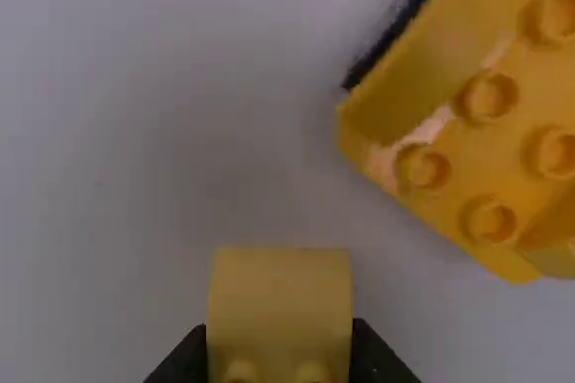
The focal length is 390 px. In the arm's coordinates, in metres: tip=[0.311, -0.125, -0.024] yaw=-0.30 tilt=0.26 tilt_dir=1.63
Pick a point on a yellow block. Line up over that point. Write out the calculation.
Yellow block: at (280, 303)
Where the gripper would land: (280, 342)
Error right in the image ≈ 0.001 m
Error up in the image ≈ 0.016 m
Image right, in the arm's axes = (cos(yaw), sin(yaw)) = (cos(-0.30), sin(-0.30)) = (0.955, -0.296)
Image up, in the arm's axes = (-sin(yaw), cos(yaw)) = (0.296, 0.955)
Move = error right · image right + error up · image up = 0.001 · (0.955, -0.296) + 0.016 · (0.296, 0.955) = (0.006, 0.015) m
New position = tip + move = (0.311, -0.125) + (0.006, 0.015) = (0.317, -0.110) m
Length of the move = √(0.006² + 0.015²) = 0.016 m
Lined up before the move (within 0.02 m)? 0.016 < 0.02, so yes
